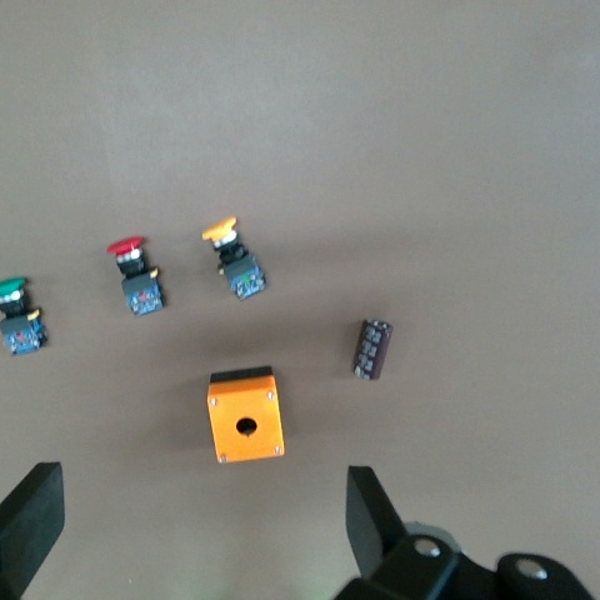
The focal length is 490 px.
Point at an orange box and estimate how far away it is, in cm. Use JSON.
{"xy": [243, 396], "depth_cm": 49.7}
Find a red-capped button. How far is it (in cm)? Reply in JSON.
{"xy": [129, 244], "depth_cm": 48.8}
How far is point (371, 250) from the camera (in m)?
0.522
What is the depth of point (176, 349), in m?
0.549
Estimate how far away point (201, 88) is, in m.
0.478
